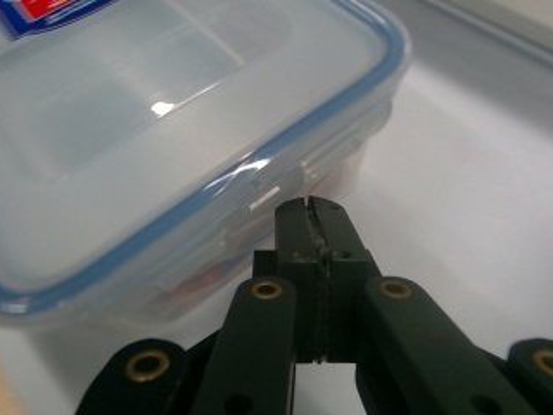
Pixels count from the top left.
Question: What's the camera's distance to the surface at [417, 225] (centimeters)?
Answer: 14.9 cm

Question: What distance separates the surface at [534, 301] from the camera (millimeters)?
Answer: 133 mm

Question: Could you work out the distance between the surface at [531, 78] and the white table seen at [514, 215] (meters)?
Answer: 0.078 m

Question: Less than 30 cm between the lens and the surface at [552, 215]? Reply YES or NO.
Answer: YES

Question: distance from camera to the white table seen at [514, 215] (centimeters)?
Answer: 14.9 cm

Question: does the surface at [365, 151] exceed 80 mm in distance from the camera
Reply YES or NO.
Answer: YES

